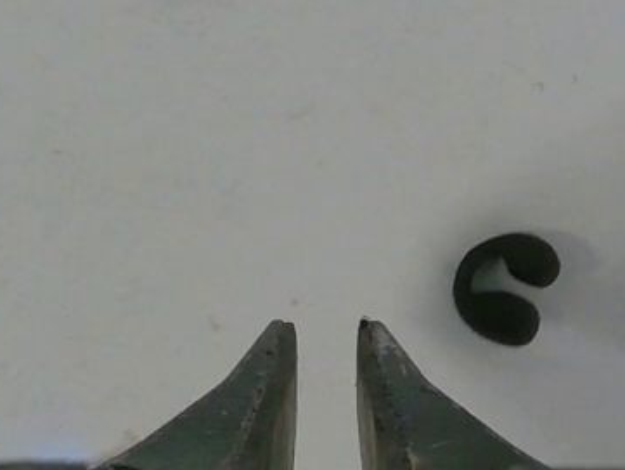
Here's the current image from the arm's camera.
### Estimate the real-world distance between point (606, 77) and point (153, 236).
(A) 8.9 inches
(B) 4.4 inches
(C) 17.8 inches
(D) 2.2 inches
(B) 4.4 inches

### Need depth of point (606, 77) from the camera.
(A) 6.8 inches
(B) 31.5 inches
(C) 14.7 inches
(D) 3.2 inches
(A) 6.8 inches

### Report the point-to-point distance between point (556, 257) and point (336, 243).
(A) 4.1 inches
(B) 8.1 inches
(C) 1.0 inches
(D) 2.1 inches
(D) 2.1 inches

### What's the depth of point (579, 429) in this frame?
(A) 32.5 inches
(B) 7.5 inches
(C) 3.6 inches
(D) 15.6 inches
(B) 7.5 inches

### Camera-to-point (617, 196) range?
(A) 7.0 inches
(B) 4.0 inches
(A) 7.0 inches

### What's the depth of point (556, 257) in this frame?
(A) 2.2 inches
(B) 3.2 inches
(C) 6.9 inches
(D) 4.7 inches
(C) 6.9 inches

